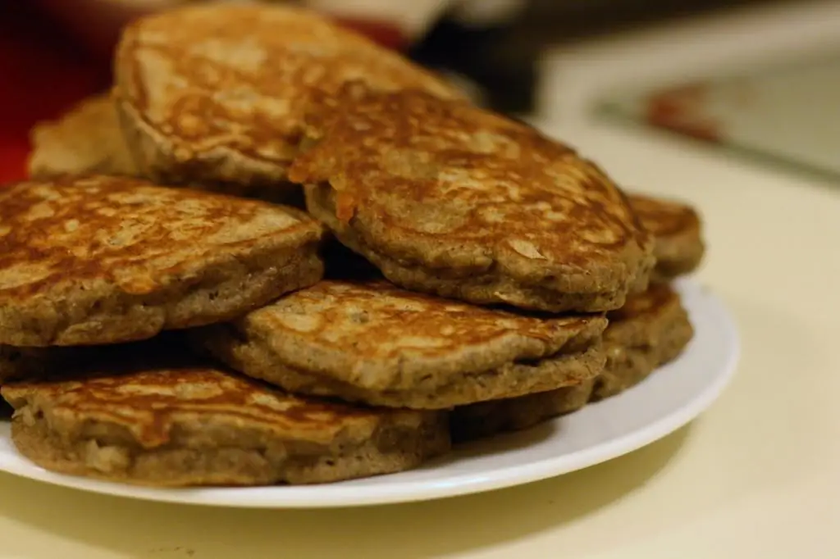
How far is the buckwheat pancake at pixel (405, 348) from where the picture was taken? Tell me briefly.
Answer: The range from the camera to the buckwheat pancake at pixel (405, 348) is 32.9 cm.
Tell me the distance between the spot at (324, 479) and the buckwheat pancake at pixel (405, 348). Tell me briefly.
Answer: Between the spot at (324, 479) and the buckwheat pancake at pixel (405, 348), the distance is 3.4 cm.
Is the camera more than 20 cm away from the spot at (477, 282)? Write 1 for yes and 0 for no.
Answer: 1
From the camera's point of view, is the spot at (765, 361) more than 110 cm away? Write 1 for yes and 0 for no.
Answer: 0
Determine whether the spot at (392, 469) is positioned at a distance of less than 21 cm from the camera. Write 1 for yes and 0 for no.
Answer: 0
